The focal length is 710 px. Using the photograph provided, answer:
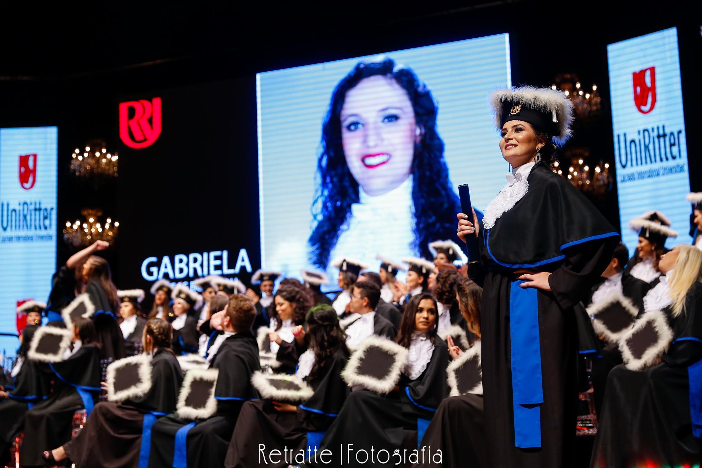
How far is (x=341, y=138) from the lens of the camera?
1169cm

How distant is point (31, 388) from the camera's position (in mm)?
6855

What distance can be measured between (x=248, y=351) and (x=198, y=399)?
0.53 m

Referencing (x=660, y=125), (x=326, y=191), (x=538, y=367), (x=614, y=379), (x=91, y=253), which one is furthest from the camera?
(x=326, y=191)

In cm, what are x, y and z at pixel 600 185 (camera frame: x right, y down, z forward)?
(364, -70, 1037)

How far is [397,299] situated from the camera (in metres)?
8.72

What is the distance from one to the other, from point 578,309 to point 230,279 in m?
7.61

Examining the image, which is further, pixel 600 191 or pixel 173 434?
pixel 600 191

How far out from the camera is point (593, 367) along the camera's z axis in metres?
6.09

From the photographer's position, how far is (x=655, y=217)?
23.9ft

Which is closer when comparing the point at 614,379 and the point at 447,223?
the point at 614,379

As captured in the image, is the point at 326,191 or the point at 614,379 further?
the point at 326,191

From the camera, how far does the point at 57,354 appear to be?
6.79 meters

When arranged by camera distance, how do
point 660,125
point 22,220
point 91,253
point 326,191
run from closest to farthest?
point 91,253
point 660,125
point 326,191
point 22,220

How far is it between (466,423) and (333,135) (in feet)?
26.4

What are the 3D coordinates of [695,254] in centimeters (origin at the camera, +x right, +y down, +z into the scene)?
(222, 13, 458)

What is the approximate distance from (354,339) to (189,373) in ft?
5.52

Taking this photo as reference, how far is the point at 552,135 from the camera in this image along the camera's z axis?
2.86 meters

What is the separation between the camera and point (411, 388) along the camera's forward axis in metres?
4.89

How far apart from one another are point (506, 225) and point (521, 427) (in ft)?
2.42

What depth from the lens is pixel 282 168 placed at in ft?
39.7

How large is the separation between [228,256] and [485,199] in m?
4.61

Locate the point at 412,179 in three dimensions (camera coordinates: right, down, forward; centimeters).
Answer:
(96, -85, 1107)
